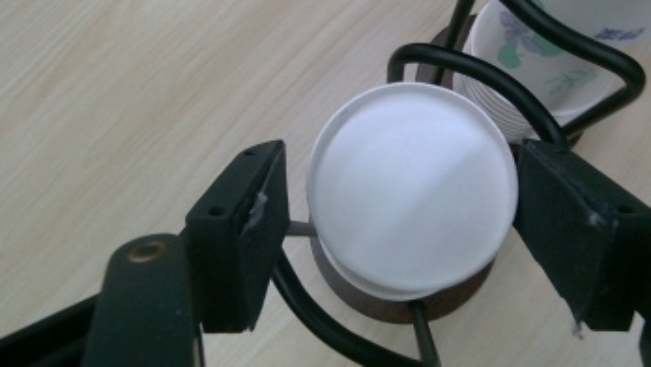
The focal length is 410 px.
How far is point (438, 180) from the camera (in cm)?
9.0
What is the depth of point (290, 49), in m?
0.27
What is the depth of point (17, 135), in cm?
26.1
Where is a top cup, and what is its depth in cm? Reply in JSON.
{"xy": [412, 190], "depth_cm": 9.0}
